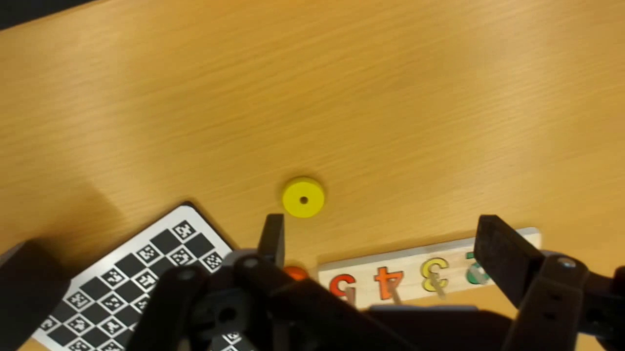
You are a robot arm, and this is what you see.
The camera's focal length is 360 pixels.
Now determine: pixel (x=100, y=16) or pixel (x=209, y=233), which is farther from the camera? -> Pixel (x=209, y=233)
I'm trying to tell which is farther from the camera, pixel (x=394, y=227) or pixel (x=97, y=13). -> Pixel (x=394, y=227)
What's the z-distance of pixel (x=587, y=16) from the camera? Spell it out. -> Two hundred seventy-two millimetres
